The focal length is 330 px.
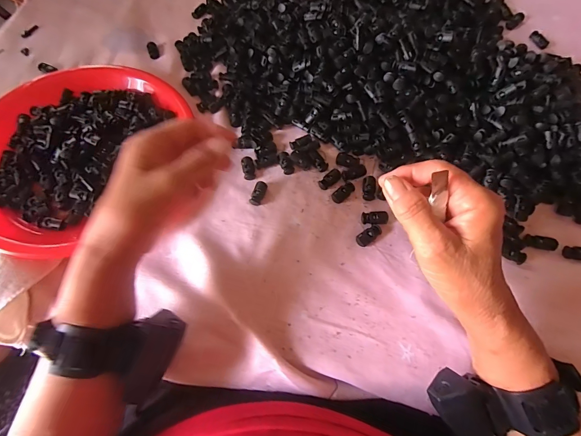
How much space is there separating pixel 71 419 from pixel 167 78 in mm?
402

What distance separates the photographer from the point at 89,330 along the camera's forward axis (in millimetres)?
240

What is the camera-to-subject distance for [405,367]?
0.969 feet

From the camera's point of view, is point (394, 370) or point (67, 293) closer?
point (67, 293)

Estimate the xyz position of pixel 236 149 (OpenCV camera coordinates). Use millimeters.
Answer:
(-67, -84, 401)

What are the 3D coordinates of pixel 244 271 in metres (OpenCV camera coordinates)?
(-0.047, 0.054, 0.329)

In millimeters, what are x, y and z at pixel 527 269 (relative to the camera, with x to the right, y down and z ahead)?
(235, 51, 324)

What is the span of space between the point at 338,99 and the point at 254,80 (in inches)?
4.54

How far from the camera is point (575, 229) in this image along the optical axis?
339 millimetres

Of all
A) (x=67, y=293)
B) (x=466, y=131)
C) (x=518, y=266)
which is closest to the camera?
(x=67, y=293)

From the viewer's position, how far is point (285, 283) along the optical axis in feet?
1.086

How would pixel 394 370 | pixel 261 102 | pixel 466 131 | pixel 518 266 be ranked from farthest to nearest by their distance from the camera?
pixel 261 102 → pixel 466 131 → pixel 518 266 → pixel 394 370

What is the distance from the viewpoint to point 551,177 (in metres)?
0.341

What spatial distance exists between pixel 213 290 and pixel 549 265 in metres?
0.333

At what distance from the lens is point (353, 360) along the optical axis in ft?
0.981

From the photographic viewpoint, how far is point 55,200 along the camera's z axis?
1.177 feet

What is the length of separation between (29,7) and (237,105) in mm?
413

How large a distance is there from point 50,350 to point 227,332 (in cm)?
13.5

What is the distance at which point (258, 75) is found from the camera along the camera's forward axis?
421 millimetres

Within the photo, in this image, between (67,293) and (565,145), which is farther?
(565,145)

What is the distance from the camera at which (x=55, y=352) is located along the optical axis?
232mm

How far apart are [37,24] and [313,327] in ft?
1.969

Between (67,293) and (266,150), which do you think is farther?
(266,150)
